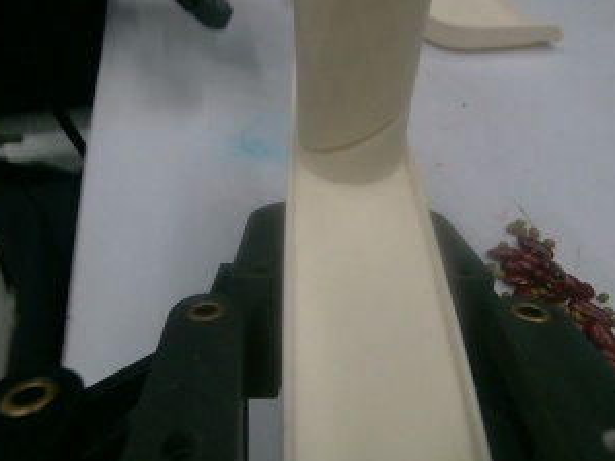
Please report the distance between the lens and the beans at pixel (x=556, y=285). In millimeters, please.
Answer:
It's roughly 183 millimeters from the lens.
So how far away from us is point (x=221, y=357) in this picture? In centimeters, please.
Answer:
Depth: 6.2 centimeters.
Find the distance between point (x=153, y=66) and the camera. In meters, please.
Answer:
Roughly 0.296 meters from the viewpoint.
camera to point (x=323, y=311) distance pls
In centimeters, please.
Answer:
Maybe 7.7 centimeters.
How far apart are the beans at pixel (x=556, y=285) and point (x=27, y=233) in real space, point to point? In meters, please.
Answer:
They're about 0.278 meters apart.
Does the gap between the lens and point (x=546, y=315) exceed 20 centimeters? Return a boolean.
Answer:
False
